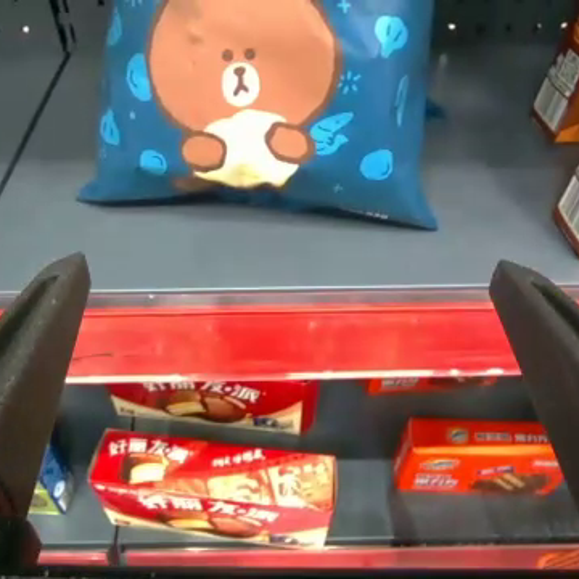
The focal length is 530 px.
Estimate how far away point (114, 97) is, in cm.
26.3
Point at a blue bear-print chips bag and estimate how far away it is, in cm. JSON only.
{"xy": [264, 98], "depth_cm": 24.7}
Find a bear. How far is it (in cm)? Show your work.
Position in the image: (243, 53)
Endpoints: (155, 94), (333, 94)
Span in the image = 333 − 155 = 178 px
True span ≈ 8.5 cm
Distance from the camera = focal length × true span ÷ span in the image = 530 × 8.5 ÷ 178 = 25.3 cm
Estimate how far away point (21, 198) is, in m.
0.311
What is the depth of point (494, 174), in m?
0.332
